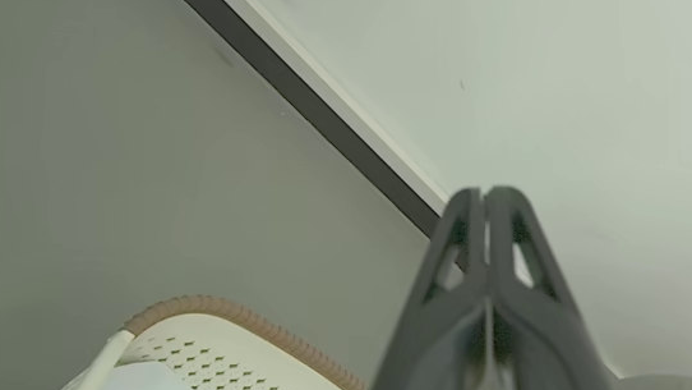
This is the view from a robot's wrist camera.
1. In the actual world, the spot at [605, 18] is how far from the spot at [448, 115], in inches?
The straight-line distance between the spot at [605, 18] and the spot at [448, 115] is 8.8 in.
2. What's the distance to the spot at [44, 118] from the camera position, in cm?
In this image, the depth of the spot at [44, 118] is roughly 59.1 cm.
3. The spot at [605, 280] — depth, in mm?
From the lens, the spot at [605, 280] is about 845 mm away.
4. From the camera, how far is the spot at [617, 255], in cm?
The depth of the spot at [617, 255] is 80.8 cm.
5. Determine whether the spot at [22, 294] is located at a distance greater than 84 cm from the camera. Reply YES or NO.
NO
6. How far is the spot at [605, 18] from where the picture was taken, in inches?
In this image, the depth of the spot at [605, 18] is roughly 24.0 in.
